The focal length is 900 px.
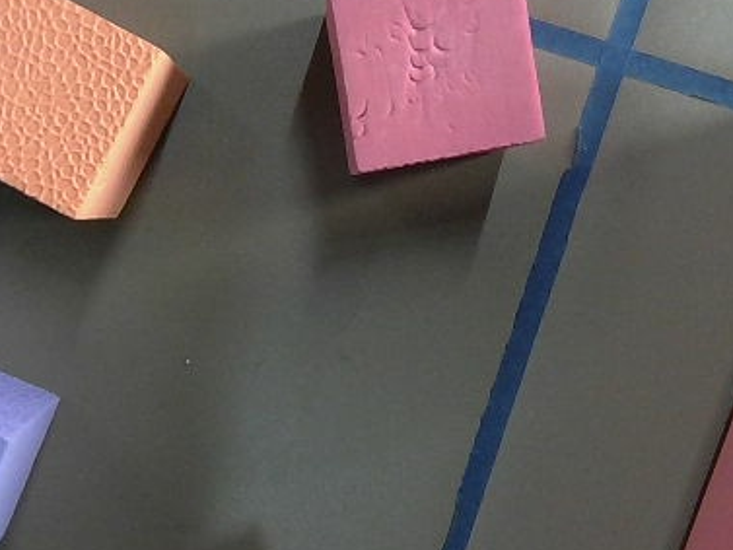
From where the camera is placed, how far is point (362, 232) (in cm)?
34.1

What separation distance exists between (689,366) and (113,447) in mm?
222

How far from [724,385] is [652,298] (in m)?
0.04

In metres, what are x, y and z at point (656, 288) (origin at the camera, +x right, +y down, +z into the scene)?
(0.110, 0.005, 0.349)

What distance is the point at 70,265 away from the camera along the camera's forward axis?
33.6 cm

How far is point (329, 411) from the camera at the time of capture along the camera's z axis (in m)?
0.35

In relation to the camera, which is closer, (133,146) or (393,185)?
(133,146)

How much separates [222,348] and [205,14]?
4.98 inches

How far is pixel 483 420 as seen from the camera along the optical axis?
1.147 ft

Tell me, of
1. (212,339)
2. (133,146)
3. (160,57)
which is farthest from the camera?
(212,339)

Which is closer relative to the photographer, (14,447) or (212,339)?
(14,447)

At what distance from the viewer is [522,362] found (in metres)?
0.35

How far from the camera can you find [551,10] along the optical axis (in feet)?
1.11

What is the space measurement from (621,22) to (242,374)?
0.639 ft

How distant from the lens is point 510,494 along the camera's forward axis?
13.89 inches

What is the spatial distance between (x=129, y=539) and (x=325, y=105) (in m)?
0.18

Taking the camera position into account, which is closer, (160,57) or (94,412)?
(160,57)

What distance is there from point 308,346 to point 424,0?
0.14 meters

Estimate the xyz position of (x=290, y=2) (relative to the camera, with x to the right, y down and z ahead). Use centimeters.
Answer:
(-2.8, -10.2, 33.2)

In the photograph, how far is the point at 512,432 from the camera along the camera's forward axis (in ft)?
1.15

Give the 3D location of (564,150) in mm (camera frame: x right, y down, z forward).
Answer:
(74, -47, 343)

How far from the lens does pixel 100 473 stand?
34.4 cm

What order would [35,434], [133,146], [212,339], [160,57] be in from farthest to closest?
[212,339] > [35,434] > [133,146] > [160,57]
